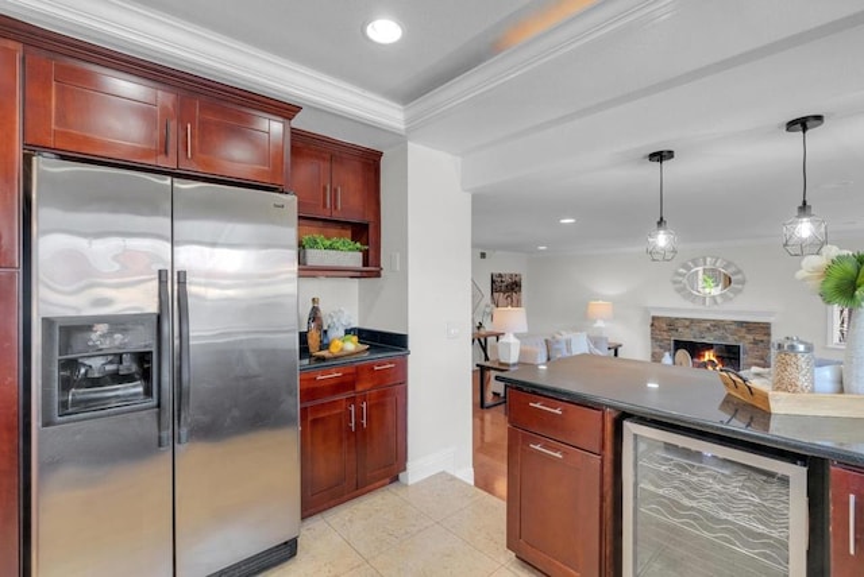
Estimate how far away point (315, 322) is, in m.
2.79
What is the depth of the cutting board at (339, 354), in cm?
266.7
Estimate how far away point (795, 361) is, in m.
1.51
